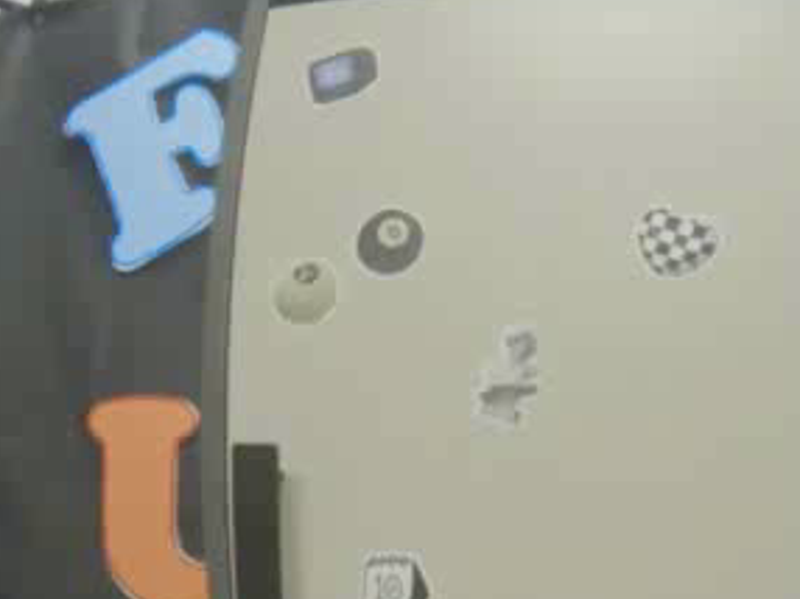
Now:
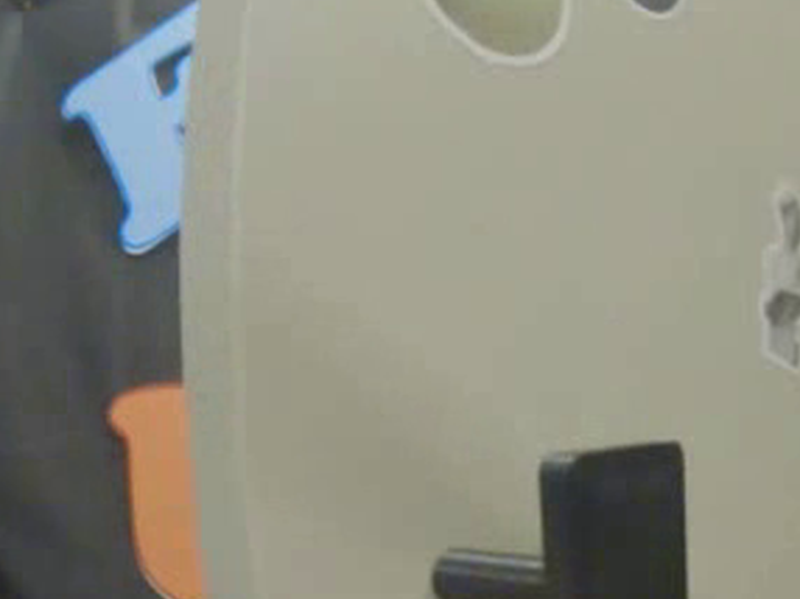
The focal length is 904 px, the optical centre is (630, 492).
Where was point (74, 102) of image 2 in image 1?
[76, 120]
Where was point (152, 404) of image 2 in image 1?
[131, 414]
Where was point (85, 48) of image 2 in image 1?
[90, 68]
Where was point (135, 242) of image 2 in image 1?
[124, 259]
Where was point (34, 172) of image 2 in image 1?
[34, 184]
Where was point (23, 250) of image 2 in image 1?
[18, 258]
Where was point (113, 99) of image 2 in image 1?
[114, 121]
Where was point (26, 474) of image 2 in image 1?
[5, 472]
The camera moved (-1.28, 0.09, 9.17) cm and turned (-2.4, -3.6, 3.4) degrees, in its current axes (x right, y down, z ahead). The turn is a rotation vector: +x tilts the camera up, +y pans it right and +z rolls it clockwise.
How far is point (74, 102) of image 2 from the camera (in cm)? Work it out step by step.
In image 1: (76, 120)
Lens distortion: too large to triangulate
Estimated depth ≈ 94.0 cm
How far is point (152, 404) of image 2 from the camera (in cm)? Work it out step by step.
In image 1: (131, 414)
Lens distortion: too large to triangulate
Estimated depth ≈ 92.3 cm
